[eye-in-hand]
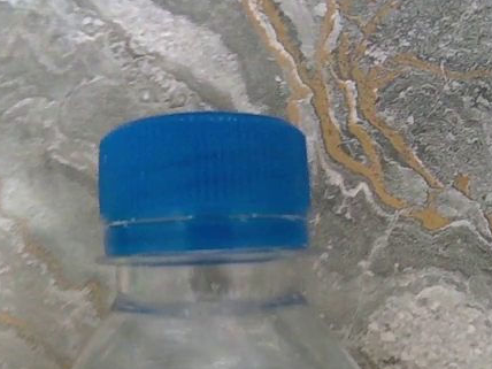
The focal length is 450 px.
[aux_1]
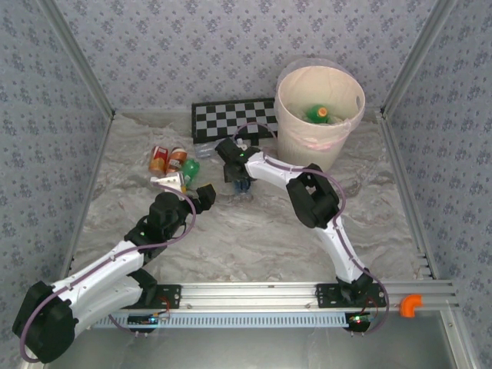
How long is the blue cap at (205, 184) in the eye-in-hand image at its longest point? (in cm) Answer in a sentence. Lengthwise, the blue cap at (205, 184) in the eye-in-hand image comes in at around 4.0 centimeters.
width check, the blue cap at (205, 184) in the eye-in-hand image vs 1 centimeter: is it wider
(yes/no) Yes
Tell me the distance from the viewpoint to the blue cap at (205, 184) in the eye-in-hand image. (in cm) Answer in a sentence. The distance between the lens and the blue cap at (205, 184) in the eye-in-hand image is 7.4 centimeters.
